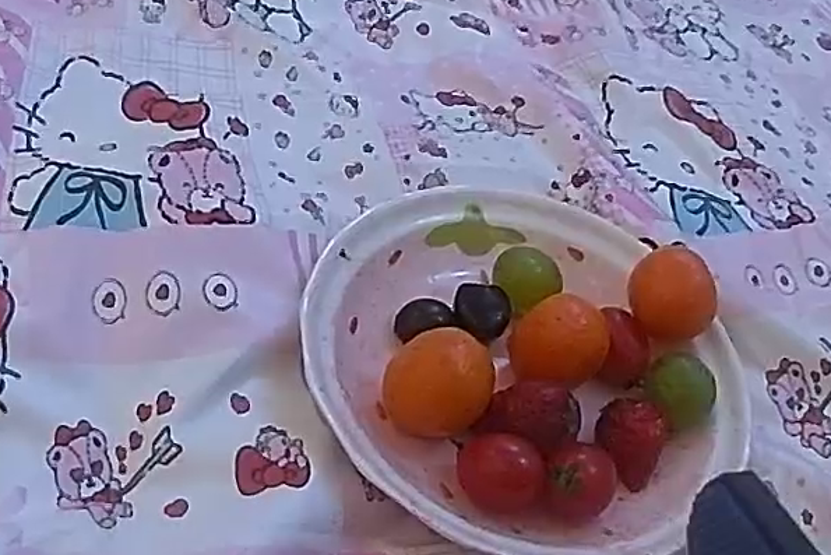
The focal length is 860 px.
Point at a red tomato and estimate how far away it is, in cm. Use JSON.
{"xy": [499, 469], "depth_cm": 29.8}
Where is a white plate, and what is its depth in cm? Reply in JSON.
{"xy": [383, 260], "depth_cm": 38.0}
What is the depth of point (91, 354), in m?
0.321
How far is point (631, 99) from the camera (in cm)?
50.1
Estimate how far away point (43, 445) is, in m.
0.293
